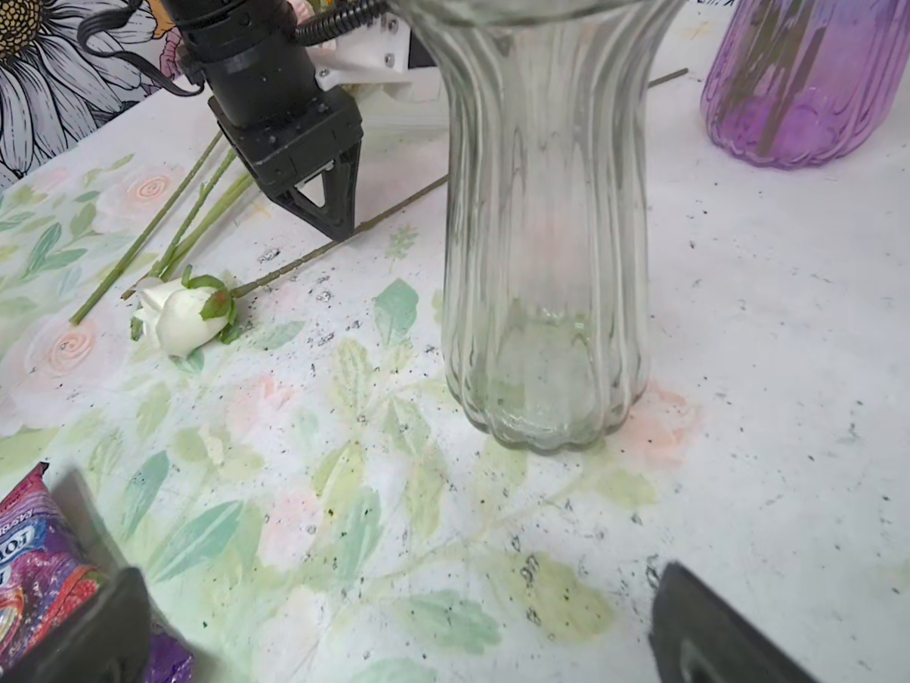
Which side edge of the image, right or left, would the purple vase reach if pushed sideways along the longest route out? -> left
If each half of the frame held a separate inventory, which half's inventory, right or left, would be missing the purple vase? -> left
